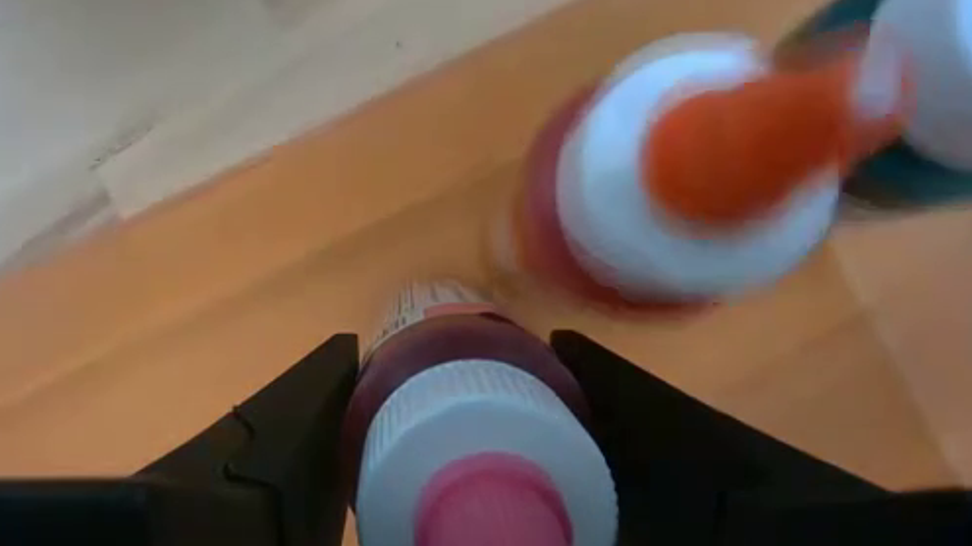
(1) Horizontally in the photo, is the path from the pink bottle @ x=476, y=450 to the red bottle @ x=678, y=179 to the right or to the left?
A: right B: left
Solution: A
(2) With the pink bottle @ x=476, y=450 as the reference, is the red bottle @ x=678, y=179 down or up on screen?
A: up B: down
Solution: A
